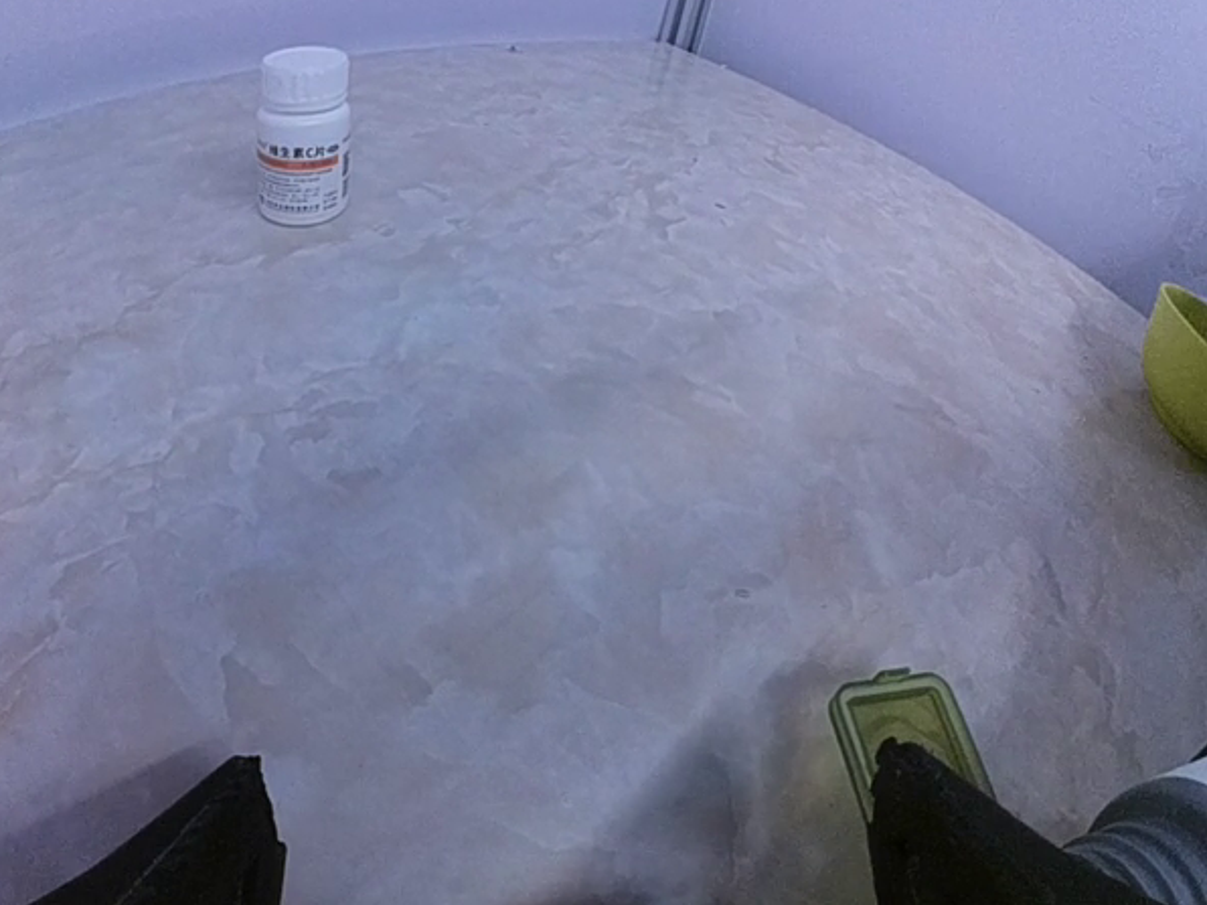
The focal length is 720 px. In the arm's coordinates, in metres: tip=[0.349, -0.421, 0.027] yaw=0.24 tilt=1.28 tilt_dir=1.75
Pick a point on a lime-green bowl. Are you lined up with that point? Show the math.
Lime-green bowl: at (1175, 361)
Going straight down, the gripper lands at: (546, 836)
Error right in the image ≈ 0.286 m
Error up in the image ≈ 0.167 m
Image right, in the arm's axes = (cos(yaw), sin(yaw)) = (cos(0.24), sin(0.24)) = (0.971, 0.238)
Image up, in the arm's axes = (-sin(yaw), cos(yaw)) = (-0.238, 0.971)
Move = error right × image right + error up × image up = 0.286 × (0.971, 0.238) + 0.167 × (-0.238, 0.971) = (0.238, 0.230) m
Goal = tip + move = (0.349, -0.421) + (0.238, 0.230) = (0.587, -0.191) m
Distance to move = √(0.238² + 0.230²) = 0.331 m
Lined up (within 0.02 m)? 0.331 ≥ 0.02, so no
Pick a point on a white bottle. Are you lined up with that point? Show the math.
White bottle: at (302, 118)
Going straight down, the gripper lands at: (546, 836)
Error right in the image ≈ -0.089 m
Error up in the image ≈ 0.190 m
Image right, in the arm's axes = (cos(yaw), sin(yaw)) = (cos(0.24), sin(0.24)) = (0.971, 0.238)
Image up, in the arm's axes = (-sin(yaw), cos(yaw)) = (-0.238, 0.971)
Move = error right × image right + error up × image up = -0.089 × (0.971, 0.238) + 0.190 × (-0.238, 0.971) = (-0.132, 0.163) m
Goal = tip + move = (0.349, -0.421) + (-0.132, 0.163) = (0.217, -0.258) m
Distance to move = √((-0.132)² + 0.163²) = 0.210 m
Lined up (within 0.02 m)? 0.210 ≥ 0.02, so no
